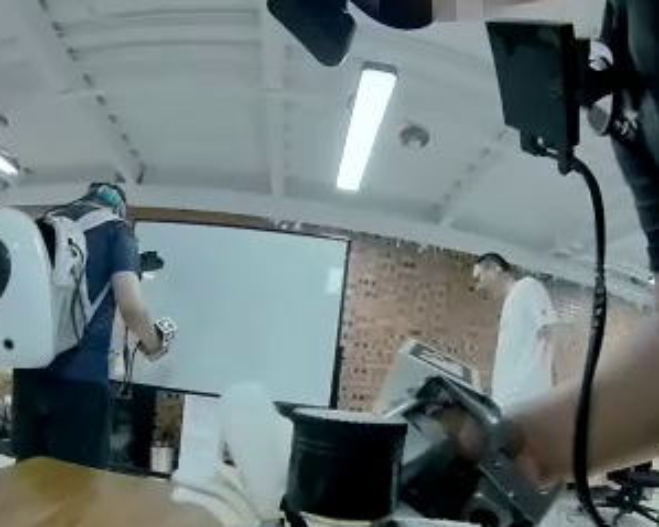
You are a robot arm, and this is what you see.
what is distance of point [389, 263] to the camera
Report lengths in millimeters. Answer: 3313 mm
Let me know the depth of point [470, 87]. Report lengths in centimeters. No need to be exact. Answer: 219 cm
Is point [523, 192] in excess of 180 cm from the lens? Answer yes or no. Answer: yes
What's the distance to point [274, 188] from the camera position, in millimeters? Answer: 3307 mm
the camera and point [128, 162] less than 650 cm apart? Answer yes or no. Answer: yes
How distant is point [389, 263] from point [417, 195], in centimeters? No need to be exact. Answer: 81 cm
